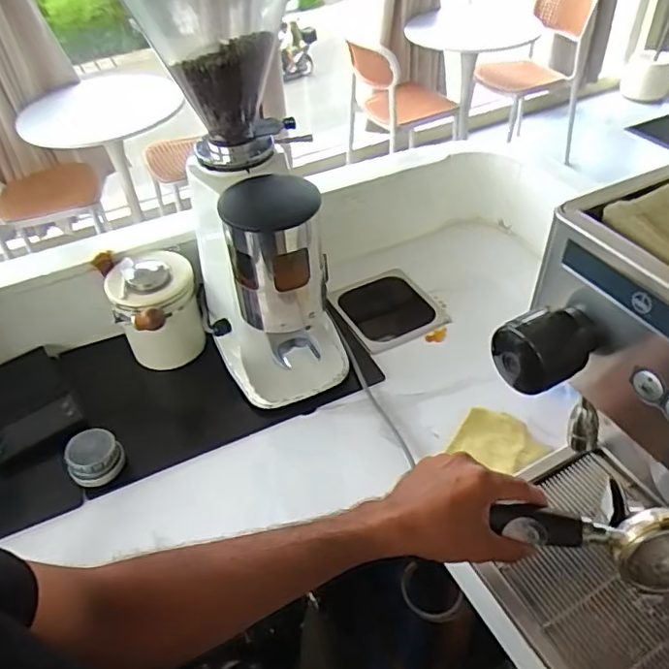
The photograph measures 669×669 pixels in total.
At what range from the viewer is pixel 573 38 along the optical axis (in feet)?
8.230

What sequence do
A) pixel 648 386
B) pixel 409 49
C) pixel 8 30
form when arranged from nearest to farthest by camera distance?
1. pixel 648 386
2. pixel 8 30
3. pixel 409 49

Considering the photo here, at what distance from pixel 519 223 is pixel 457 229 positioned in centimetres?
12.1

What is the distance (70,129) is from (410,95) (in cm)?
128.8

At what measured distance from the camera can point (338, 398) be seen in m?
0.851

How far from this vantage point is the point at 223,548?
1.513ft

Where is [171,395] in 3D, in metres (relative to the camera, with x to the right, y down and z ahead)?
(-0.255, 0.094, 0.906)

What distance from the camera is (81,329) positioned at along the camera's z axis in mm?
885

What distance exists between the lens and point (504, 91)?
2590mm

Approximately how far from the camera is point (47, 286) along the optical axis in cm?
82.9

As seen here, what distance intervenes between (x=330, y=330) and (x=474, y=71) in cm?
179.8

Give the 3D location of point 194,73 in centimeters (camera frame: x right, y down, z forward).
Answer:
(-15.2, -28.3, 63.0)

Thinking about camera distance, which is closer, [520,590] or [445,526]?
[445,526]

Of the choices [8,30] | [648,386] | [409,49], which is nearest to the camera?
[648,386]

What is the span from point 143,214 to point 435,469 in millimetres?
2014

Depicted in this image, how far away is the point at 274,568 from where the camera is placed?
0.440 m

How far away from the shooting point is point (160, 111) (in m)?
1.610

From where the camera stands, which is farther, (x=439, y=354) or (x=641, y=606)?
(x=439, y=354)

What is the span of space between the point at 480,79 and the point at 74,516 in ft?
7.826

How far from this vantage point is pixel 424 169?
1040 mm

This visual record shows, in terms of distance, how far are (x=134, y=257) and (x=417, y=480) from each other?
562 millimetres

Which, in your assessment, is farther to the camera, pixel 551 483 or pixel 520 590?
pixel 551 483

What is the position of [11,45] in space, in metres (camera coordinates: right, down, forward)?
(-1.130, -1.012, 2.031)
